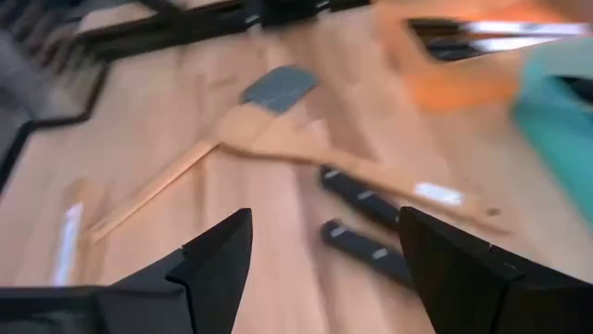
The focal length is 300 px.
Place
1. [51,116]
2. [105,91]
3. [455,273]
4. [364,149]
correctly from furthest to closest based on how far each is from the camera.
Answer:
[105,91] → [51,116] → [364,149] → [455,273]

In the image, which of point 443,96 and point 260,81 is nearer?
point 443,96

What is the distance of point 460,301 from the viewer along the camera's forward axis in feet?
0.24

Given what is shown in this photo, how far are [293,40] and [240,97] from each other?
13.2 centimetres

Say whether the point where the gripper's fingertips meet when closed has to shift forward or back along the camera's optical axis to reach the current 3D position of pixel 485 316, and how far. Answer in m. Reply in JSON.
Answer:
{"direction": "back", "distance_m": 0.045}

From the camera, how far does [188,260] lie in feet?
0.22

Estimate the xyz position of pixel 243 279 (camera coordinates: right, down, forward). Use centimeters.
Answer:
(-1.9, 3.4, 9.2)

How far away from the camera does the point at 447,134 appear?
30.8cm

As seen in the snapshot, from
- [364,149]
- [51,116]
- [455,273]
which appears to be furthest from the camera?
[51,116]

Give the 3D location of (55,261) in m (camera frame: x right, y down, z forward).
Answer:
(-0.228, 0.085, 0.272)

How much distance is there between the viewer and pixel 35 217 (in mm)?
303

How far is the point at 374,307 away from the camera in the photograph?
221 mm

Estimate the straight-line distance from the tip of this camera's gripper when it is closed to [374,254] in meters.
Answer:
0.13

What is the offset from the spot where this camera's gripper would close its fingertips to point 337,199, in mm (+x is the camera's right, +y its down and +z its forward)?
(20, 10, 168)

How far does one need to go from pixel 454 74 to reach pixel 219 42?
34.0 cm

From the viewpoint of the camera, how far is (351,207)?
271 mm

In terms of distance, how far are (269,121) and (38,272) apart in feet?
0.85

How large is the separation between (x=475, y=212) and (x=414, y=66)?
0.16 m

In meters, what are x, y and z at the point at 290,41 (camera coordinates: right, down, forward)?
(-0.020, -0.185, 0.437)

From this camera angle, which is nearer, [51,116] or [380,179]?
[380,179]

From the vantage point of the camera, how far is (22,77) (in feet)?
1.09

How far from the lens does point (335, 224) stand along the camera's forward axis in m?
0.25

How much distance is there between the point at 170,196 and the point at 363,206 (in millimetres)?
190

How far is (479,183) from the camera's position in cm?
27.1

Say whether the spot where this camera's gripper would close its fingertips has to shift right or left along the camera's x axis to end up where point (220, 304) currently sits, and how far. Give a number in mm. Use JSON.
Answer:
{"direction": "left", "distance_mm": 31}

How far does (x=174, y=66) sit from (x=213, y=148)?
0.18m

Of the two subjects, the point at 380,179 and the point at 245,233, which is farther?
the point at 380,179
